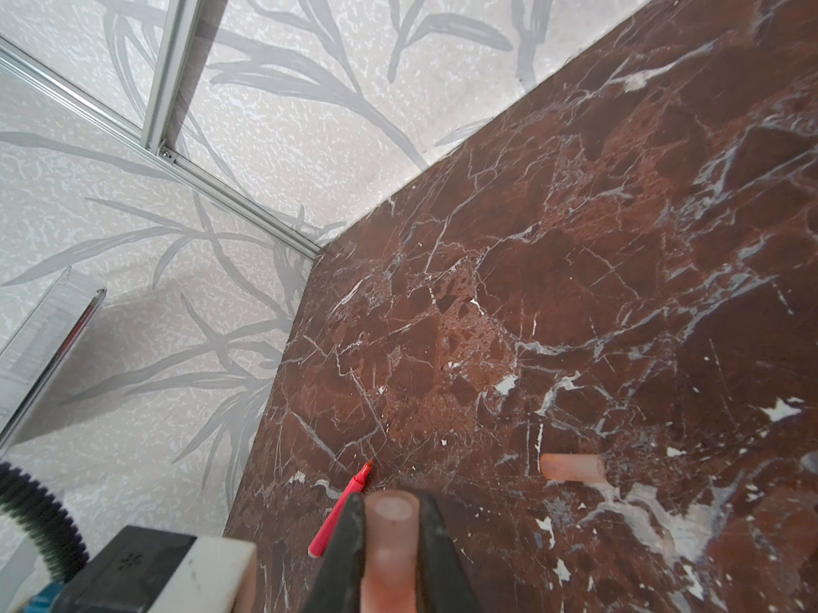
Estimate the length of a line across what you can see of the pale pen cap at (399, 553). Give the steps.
Physical span: about 1.1 cm
Opposite edges: (365, 552), (419, 554)
Span in the image = sqrt((419 - 365)^2 + (554 - 552)^2) = 54 px
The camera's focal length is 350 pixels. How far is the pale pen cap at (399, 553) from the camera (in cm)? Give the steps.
Distance = focal length * physical span / span in the image = 350 * 1.1 / 54 = 7.1 cm
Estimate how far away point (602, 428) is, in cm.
22.9
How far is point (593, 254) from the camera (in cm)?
28.6
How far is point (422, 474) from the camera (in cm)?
32.8
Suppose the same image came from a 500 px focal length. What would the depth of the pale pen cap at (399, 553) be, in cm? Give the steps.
Distance = focal length * physical span / span in the image = 500 * 1.1 / 54 = 10.2 cm
